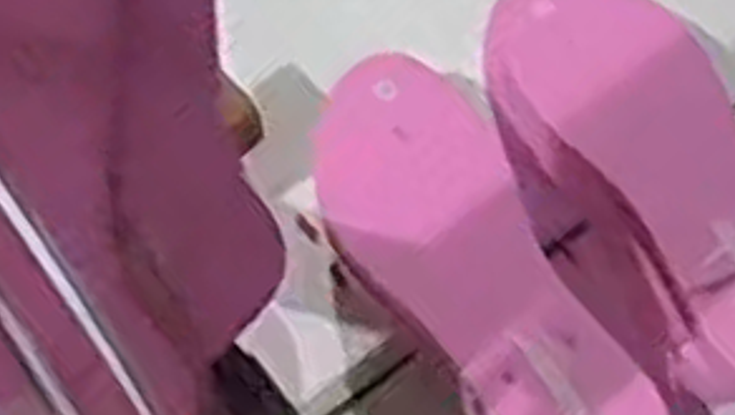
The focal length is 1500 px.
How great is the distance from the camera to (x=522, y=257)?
2.286ft

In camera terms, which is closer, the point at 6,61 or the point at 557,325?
the point at 6,61

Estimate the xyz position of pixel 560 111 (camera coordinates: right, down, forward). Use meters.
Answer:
(0.094, -0.047, 0.732)

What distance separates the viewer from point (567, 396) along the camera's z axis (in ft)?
2.161

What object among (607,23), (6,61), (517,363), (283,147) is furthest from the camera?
(283,147)

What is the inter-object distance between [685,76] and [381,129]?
14.7cm

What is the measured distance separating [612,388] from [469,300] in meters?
0.075

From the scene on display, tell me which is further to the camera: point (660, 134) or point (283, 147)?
point (283, 147)

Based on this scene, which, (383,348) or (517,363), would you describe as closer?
(517,363)

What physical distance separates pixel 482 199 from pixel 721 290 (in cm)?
11.8

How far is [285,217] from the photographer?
0.778 m

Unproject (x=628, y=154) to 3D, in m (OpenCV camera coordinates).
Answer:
(0.123, -0.025, 0.705)

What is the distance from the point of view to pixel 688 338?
0.683 m

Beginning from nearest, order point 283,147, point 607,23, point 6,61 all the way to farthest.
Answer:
point 6,61 → point 607,23 → point 283,147

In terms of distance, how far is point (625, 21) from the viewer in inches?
28.32

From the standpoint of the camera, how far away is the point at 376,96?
2.383 feet

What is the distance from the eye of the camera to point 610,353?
680mm

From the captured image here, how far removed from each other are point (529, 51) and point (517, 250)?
0.363 feet

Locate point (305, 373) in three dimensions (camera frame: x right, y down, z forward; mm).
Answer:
(-30, 82, 744)

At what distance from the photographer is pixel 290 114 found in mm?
812

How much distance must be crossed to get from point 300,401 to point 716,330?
0.671 feet

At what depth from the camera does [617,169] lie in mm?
706

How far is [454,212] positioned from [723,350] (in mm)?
138
